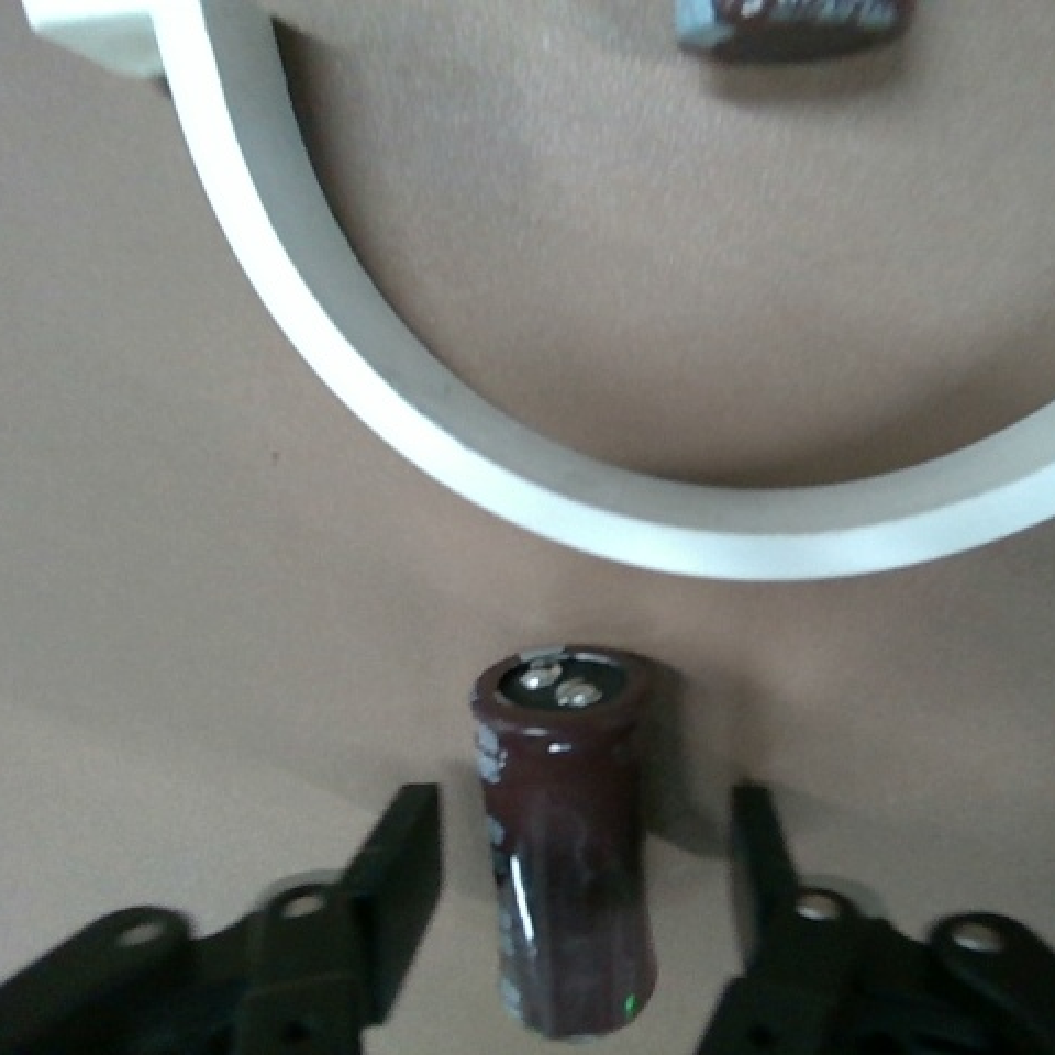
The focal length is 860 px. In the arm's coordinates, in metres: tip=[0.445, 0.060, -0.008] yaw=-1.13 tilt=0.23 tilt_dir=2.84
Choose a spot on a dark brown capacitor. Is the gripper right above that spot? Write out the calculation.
Dark brown capacitor: pixel (563, 847)
Spot straight below the gripper: (582, 858)
Offset right in the picture ≈ 0.003 m
Offset up in the picture ≈ 0.021 m
Picture right, in the arm's axes = (cos(yaw), sin(yaw)) = (cos(-1.13), sin(-1.13)) = (0.427, -0.904)
Picture up, in the arm's axes = (-sin(yaw), cos(yaw)) = (0.904, 0.427)
Move = offset right × picture right + offset up × picture up = 0.003 × (0.427, -0.904) + 0.021 × (0.904, 0.427) = (0.020, 0.006) m
Goal = tip + move = (0.445, 0.060) + (0.020, 0.006) = (0.465, 0.066) m
Distance to move = √(0.020² + 0.006²) = 0.021 m
Lined up (within 0.02 m)? 0.021 ≥ 0.02, so no
